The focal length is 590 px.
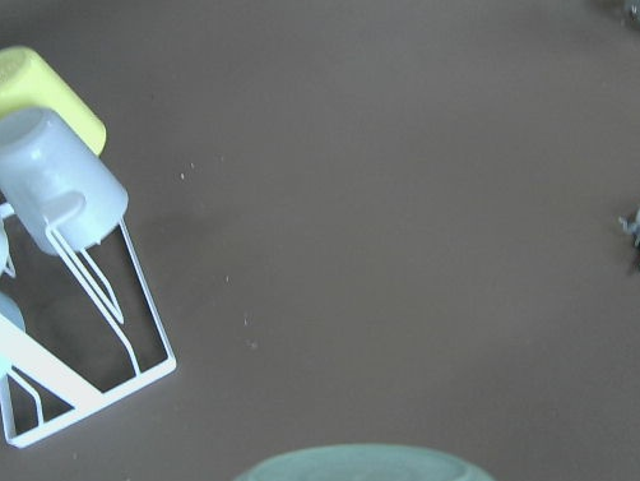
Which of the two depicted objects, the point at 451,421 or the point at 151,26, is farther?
the point at 151,26

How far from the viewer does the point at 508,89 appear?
0.56m

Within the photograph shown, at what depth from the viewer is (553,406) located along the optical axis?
40.2 cm

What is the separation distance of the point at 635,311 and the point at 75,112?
17.26 inches

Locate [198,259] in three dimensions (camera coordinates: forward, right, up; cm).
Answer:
(50.2, -10.4, -1.6)

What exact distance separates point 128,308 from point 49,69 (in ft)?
0.64

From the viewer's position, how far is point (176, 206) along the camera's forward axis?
0.54m

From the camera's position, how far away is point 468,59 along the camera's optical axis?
0.58 metres

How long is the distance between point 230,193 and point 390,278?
0.17m

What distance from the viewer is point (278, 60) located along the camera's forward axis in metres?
0.62

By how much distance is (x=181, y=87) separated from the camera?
622 millimetres

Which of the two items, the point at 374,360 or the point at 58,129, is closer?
the point at 58,129

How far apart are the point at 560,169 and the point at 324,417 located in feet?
0.94

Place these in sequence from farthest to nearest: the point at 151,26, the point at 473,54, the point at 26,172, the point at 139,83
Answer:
the point at 151,26 > the point at 139,83 > the point at 473,54 > the point at 26,172

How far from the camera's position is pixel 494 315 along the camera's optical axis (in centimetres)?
44.1

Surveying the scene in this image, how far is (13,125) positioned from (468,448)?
370 millimetres

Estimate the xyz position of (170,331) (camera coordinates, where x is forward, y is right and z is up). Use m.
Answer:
(0.468, -0.119, -0.072)

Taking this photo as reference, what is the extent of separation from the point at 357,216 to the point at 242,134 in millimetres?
152

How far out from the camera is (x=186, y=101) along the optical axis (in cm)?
60.9

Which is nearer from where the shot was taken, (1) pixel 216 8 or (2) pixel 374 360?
(2) pixel 374 360

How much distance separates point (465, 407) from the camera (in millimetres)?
408

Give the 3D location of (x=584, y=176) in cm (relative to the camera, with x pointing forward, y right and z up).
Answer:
(49.5, 22.0, 5.3)

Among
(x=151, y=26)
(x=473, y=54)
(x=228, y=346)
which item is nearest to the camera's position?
(x=228, y=346)
